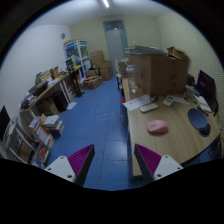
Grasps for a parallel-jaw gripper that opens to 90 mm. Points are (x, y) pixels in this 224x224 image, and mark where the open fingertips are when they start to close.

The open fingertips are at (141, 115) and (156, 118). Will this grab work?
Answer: No

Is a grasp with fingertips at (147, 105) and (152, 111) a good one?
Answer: Yes

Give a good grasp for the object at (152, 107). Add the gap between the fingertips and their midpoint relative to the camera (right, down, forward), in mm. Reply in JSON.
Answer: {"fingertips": [[145, 105], [151, 112]], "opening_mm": 78, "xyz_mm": [220, -18, 499]}

